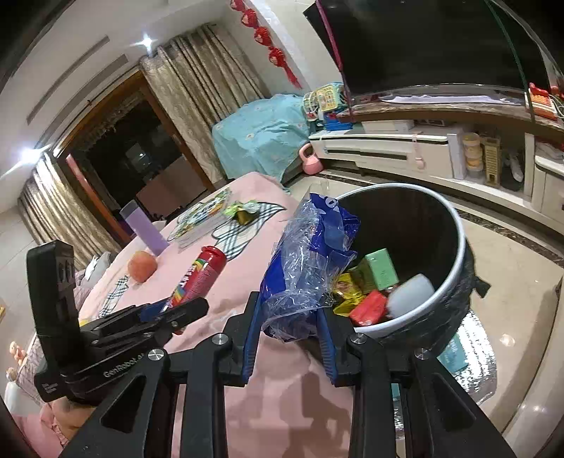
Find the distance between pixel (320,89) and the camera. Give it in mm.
1249 millimetres

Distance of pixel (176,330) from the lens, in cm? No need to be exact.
14 centimetres

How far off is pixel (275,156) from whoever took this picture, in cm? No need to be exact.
163 centimetres

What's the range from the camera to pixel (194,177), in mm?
3518 millimetres

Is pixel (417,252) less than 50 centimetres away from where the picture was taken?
yes

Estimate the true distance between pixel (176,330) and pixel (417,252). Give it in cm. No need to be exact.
29 centimetres

